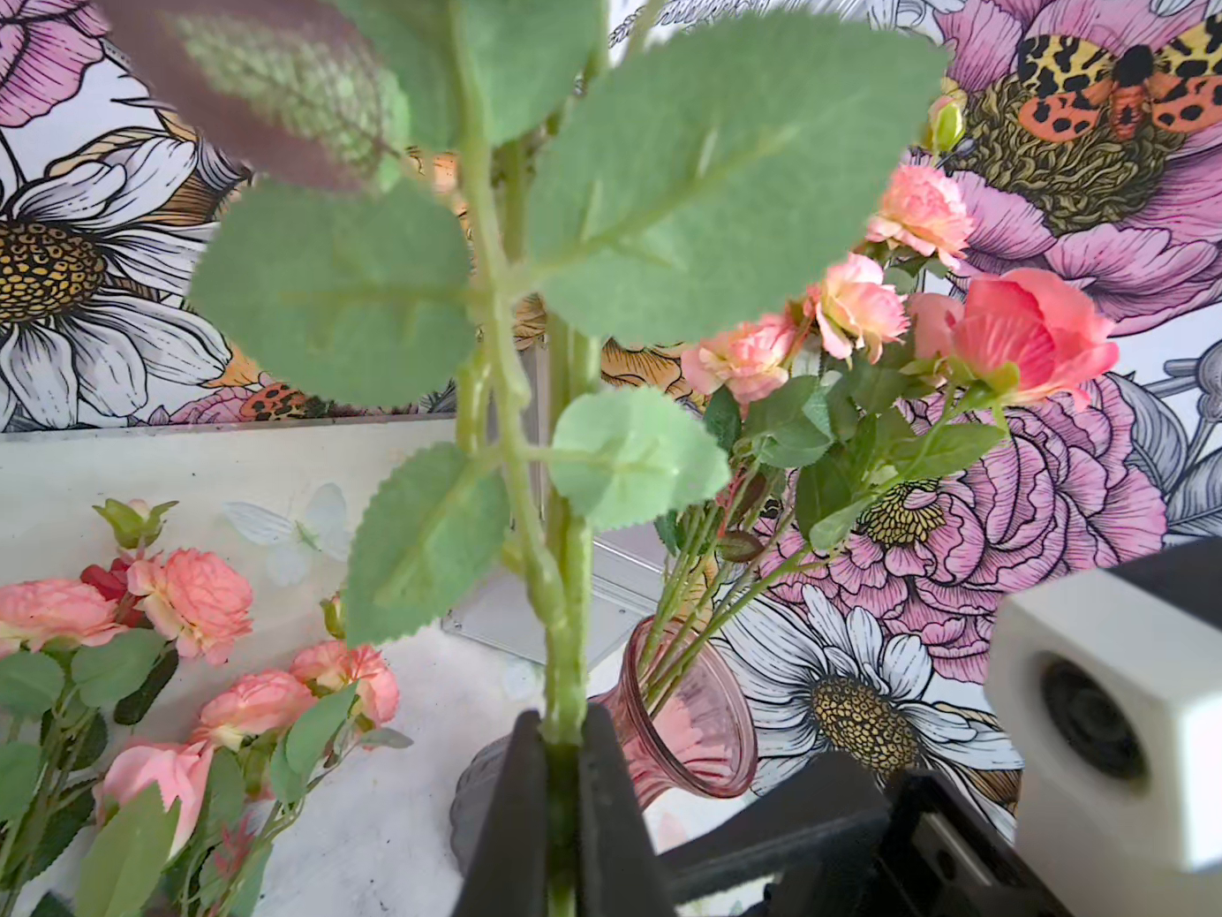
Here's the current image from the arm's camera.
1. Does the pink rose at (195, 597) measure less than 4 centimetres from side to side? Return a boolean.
False
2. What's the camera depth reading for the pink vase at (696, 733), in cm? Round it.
37 centimetres.
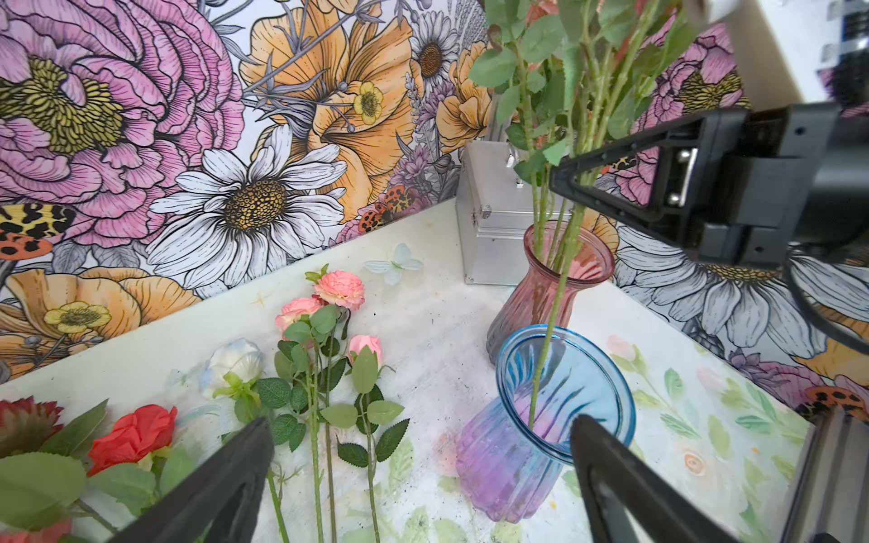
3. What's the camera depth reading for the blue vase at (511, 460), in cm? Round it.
27 centimetres.
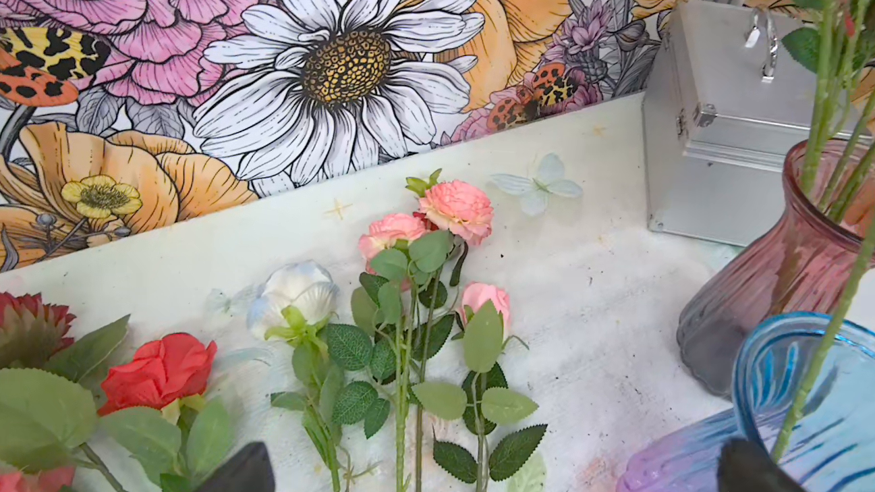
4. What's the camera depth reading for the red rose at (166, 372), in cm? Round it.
36 centimetres.
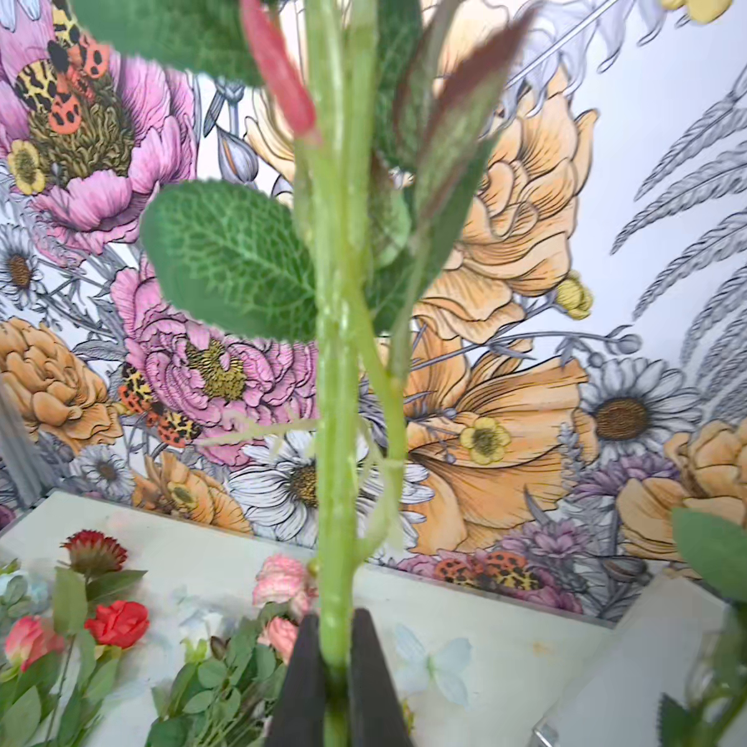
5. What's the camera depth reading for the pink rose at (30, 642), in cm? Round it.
54 centimetres.
